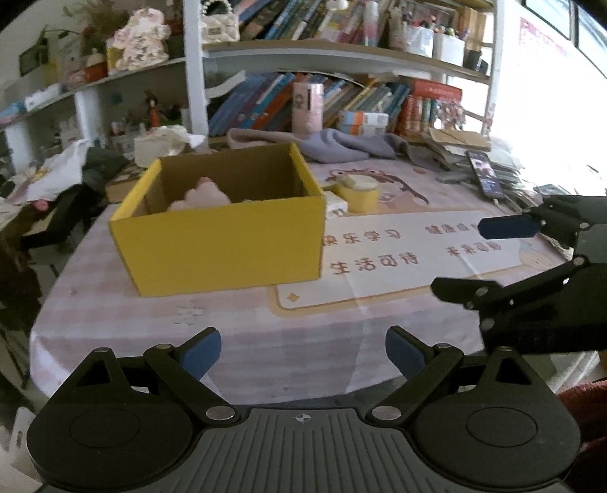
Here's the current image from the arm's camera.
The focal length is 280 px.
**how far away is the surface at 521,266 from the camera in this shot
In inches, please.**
15.6 inches.

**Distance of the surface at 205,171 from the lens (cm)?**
Around 44.3 centimetres.

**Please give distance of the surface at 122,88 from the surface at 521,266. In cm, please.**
My estimate is 130.4 centimetres.

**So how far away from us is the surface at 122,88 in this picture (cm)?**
Maybe 74.5 centimetres.

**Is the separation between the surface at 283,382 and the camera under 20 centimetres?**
nope

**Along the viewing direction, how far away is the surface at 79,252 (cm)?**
39.8 centimetres from the camera.

